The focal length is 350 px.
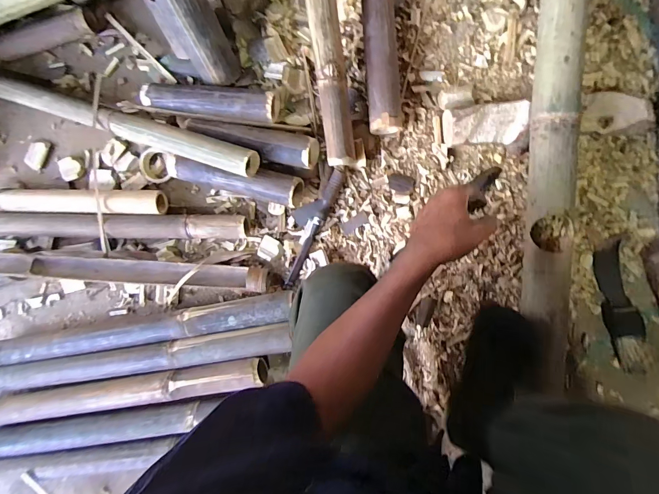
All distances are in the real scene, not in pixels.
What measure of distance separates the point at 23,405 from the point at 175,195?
518mm

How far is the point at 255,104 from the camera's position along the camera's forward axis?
661 millimetres

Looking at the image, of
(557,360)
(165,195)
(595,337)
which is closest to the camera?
(557,360)

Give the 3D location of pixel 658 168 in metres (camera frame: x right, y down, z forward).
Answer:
(0.584, -0.140, 0.612)

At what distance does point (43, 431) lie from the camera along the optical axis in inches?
27.40

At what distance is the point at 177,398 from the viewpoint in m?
0.681

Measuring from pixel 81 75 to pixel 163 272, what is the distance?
467 mm

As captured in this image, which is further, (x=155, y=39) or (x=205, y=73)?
(x=155, y=39)

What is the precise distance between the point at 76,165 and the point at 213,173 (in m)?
0.329

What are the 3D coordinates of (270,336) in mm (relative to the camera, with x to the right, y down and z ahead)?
(-108, 165, 657)

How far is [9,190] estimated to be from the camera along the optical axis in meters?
0.740

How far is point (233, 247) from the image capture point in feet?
2.371

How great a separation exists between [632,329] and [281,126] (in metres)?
0.718

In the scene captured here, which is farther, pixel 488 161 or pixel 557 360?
pixel 488 161

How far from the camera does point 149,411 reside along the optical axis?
0.698 metres

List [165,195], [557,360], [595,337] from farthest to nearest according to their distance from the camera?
[165,195]
[595,337]
[557,360]

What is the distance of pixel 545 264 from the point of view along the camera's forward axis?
55.2 cm

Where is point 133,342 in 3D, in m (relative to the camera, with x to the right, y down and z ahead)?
(-0.385, 0.187, 0.702)

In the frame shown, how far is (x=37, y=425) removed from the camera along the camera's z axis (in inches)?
27.84

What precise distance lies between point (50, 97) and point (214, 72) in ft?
1.122

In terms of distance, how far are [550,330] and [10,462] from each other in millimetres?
1046

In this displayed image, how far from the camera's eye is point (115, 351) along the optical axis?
71.8cm

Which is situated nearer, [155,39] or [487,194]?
[487,194]
